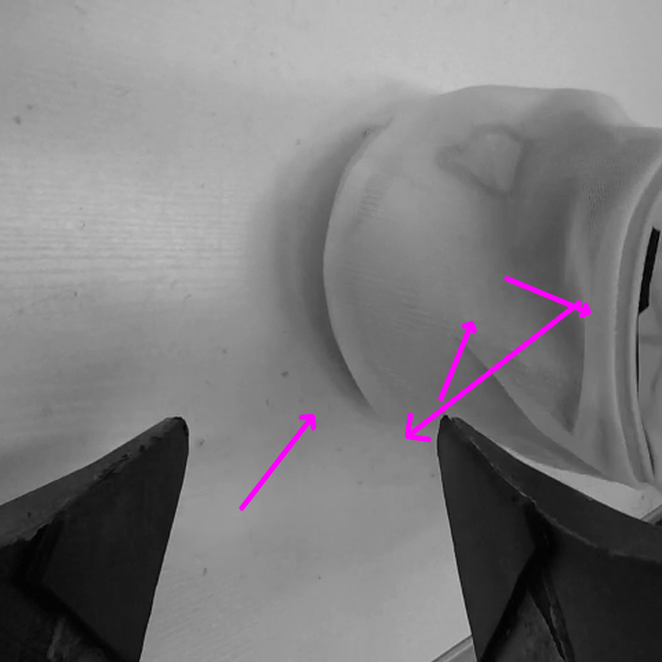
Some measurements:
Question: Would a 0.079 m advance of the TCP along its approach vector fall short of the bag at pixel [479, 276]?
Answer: No.

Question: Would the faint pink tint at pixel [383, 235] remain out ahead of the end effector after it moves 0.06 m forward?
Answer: Yes.

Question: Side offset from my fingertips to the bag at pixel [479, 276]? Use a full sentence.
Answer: Seen from the wrist camera, the bag at pixel [479, 276] is offset from the fingertips by 0.054 m to the right.

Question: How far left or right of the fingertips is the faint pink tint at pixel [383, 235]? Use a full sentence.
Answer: The horizontal offset in the image from the tool tip to the faint pink tint at pixel [383, 235] is 0.022 m to the right.

